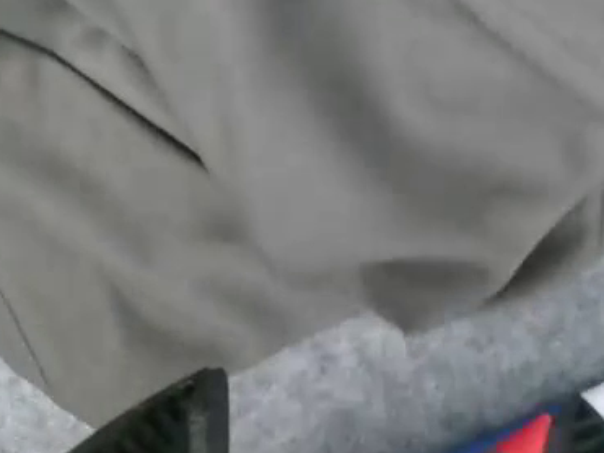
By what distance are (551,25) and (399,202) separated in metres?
0.044

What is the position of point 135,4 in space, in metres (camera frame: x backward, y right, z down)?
(-0.149, -0.033, -0.044)

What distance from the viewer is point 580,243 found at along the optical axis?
0.173m

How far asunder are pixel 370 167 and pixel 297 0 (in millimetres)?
36

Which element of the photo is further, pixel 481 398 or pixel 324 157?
pixel 481 398

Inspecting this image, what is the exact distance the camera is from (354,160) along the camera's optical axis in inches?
6.02

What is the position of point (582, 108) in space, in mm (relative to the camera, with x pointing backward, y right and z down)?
(-150, 55, -23)

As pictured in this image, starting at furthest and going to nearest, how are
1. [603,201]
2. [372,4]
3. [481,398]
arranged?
[481,398], [603,201], [372,4]

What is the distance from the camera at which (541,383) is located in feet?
0.632

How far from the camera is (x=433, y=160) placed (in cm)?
15.4

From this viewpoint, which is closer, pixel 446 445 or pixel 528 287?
pixel 528 287

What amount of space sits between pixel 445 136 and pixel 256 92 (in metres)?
0.040

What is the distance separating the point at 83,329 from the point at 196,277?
0.030 m

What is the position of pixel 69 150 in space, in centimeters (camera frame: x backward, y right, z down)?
(-17.3, -5.5, -1.8)

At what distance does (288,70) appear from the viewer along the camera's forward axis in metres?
0.148

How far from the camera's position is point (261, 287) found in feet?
0.600

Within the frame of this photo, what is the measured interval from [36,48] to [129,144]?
29 mm

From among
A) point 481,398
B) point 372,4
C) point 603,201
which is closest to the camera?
point 372,4

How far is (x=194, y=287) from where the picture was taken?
0.183 meters

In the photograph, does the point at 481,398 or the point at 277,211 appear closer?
the point at 277,211

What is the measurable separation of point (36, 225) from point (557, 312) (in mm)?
128

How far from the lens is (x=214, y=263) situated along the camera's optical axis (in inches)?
7.23

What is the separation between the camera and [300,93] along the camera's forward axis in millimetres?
149
